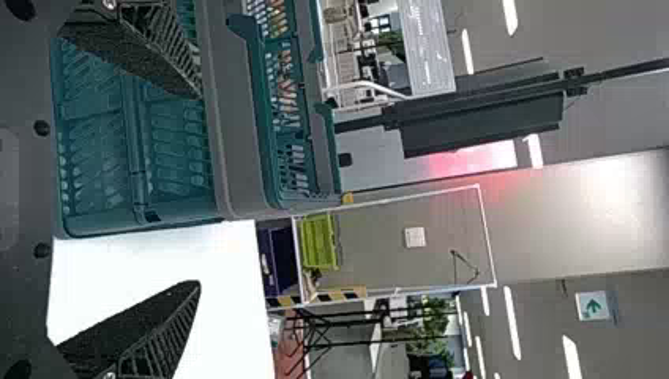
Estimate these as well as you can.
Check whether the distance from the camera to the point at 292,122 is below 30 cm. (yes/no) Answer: no
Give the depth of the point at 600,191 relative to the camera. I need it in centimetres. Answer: 204.8
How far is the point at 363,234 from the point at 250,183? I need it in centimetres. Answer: 207.7
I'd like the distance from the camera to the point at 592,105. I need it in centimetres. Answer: 275.6
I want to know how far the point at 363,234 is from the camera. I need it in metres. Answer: 2.341
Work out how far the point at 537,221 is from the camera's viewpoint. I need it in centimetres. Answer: 211.4
